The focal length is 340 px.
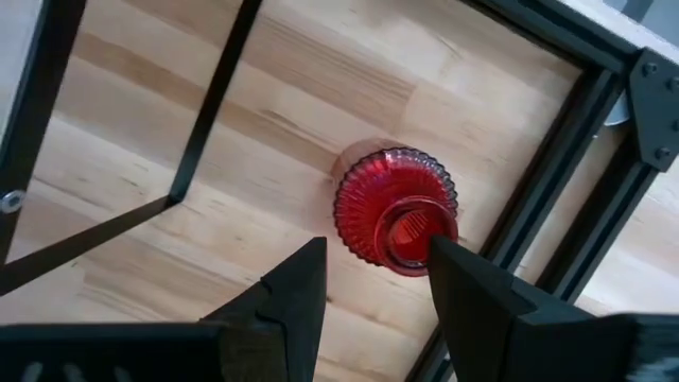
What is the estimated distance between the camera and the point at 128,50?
220mm

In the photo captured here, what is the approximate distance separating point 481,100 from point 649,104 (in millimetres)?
104

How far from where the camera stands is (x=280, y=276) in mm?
76

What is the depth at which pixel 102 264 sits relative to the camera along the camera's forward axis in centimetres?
24.8

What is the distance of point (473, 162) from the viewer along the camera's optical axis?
9.70 inches

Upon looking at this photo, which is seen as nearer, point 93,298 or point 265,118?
point 265,118

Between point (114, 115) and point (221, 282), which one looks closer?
point (114, 115)

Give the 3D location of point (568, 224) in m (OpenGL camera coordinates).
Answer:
(0.169, -0.025, -0.259)

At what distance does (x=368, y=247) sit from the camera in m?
0.137

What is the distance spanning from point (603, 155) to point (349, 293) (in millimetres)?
213

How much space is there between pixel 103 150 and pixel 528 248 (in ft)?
1.035

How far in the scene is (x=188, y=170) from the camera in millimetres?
237

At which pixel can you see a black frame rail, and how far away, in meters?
(543, 195), 0.241 meters

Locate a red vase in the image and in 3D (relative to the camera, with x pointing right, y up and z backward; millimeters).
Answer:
(395, 207), at (18, -6, -124)

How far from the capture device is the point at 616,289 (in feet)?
0.891

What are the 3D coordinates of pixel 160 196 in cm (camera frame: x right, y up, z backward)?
(-13.1, -0.4, -24.0)

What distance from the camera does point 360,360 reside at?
0.275 metres

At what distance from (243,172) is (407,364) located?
0.201 m

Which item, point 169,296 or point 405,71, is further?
point 169,296
